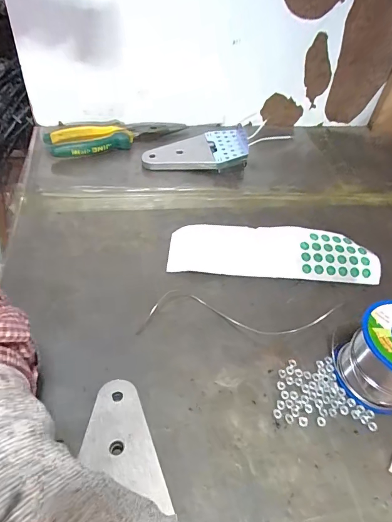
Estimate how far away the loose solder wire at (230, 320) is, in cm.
33.7
